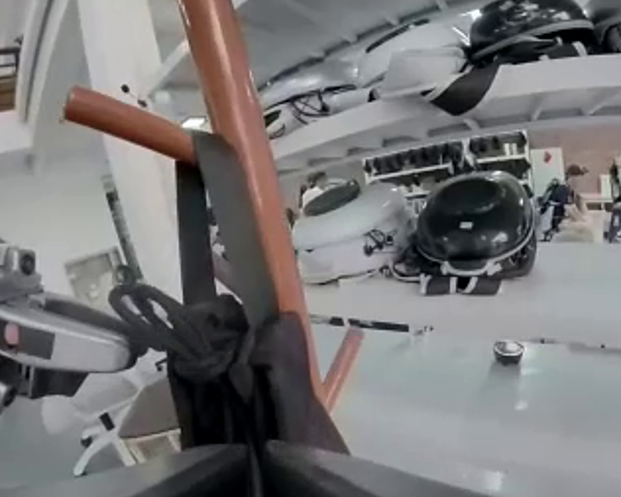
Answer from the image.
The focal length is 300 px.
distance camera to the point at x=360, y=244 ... 0.858 m.
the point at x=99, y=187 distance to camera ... 3.780 m.
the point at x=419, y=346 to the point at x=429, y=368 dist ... 0.164 m.
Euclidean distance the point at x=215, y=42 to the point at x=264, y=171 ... 0.083 m.
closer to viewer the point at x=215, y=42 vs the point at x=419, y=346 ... The point at x=215, y=42.
